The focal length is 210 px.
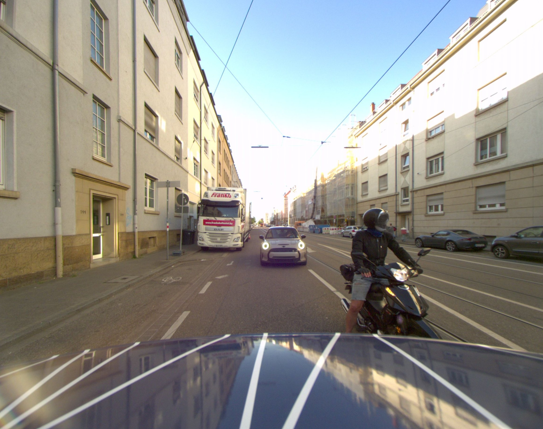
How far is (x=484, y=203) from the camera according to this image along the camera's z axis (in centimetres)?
1443

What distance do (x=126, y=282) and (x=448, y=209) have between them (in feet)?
68.5

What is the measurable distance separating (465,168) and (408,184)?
19.1 feet

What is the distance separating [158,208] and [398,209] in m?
22.3

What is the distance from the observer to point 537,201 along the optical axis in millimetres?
11673

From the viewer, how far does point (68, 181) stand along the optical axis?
589 centimetres

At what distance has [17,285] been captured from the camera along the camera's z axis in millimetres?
4429

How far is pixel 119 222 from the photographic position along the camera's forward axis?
26.4 feet

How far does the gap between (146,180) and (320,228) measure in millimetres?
29599

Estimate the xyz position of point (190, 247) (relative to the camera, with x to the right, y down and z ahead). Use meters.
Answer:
(-5.37, 2.24, 13.93)

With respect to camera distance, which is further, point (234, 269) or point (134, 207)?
point (134, 207)

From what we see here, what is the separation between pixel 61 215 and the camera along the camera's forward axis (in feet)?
18.5

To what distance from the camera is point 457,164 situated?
16.3 m

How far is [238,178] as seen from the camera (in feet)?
203

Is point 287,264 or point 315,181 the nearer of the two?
point 287,264

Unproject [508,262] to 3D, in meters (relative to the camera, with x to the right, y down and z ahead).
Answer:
(10.35, 2.13, 9.53)

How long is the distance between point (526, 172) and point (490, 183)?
1.79m

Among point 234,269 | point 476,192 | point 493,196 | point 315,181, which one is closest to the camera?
point 234,269

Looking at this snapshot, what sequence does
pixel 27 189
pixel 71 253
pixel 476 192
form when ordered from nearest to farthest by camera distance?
pixel 27 189 → pixel 71 253 → pixel 476 192

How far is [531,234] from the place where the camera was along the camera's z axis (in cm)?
887

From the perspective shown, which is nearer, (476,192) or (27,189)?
(27,189)

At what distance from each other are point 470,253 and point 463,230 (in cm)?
429

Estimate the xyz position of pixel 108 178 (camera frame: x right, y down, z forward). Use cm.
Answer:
(-587, -127, 762)
